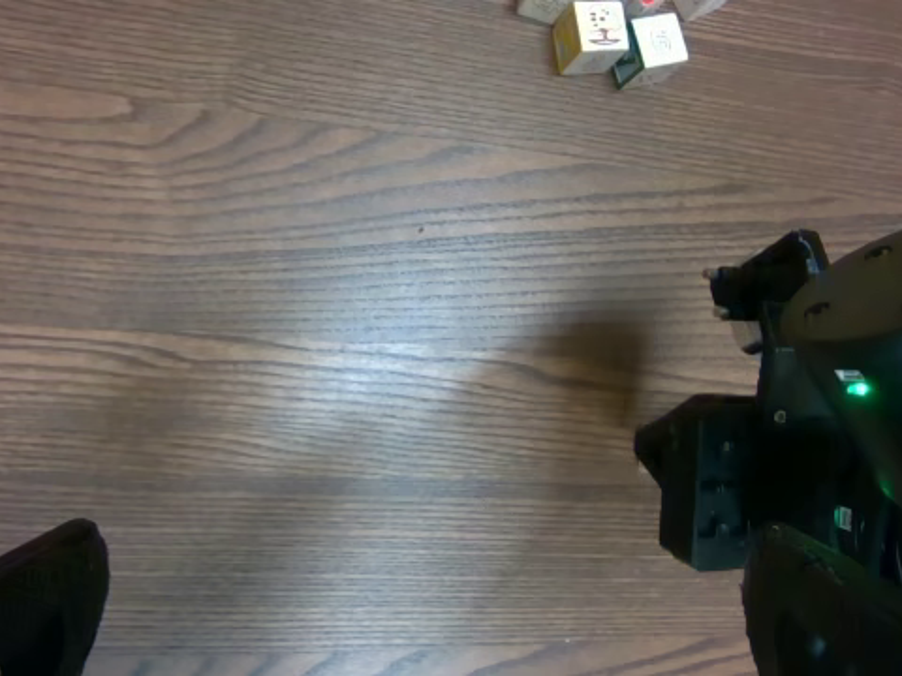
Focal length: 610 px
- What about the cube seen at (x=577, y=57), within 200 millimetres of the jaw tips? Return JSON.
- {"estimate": false}
